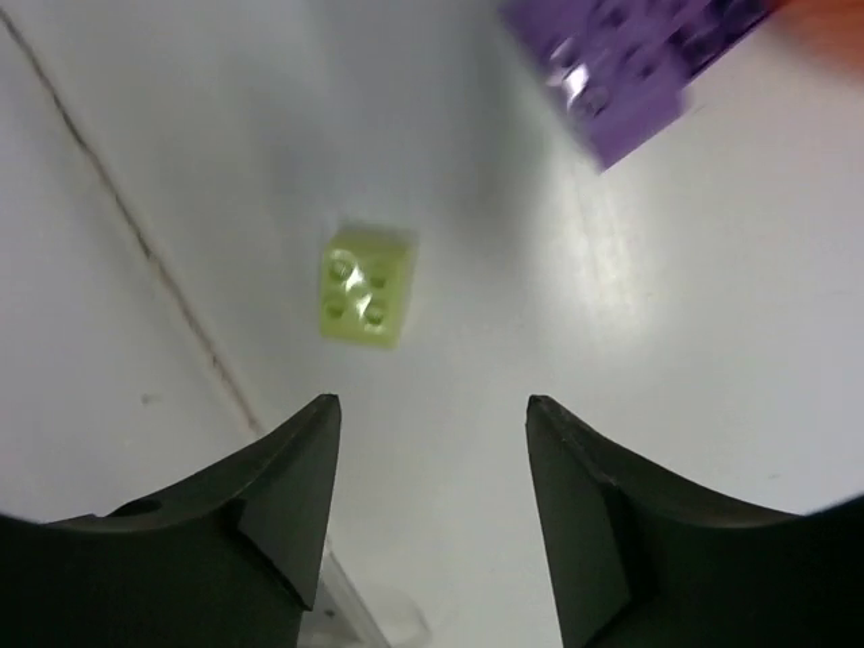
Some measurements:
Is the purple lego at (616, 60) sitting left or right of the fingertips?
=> right
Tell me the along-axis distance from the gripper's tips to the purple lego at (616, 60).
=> 7.6 centimeters
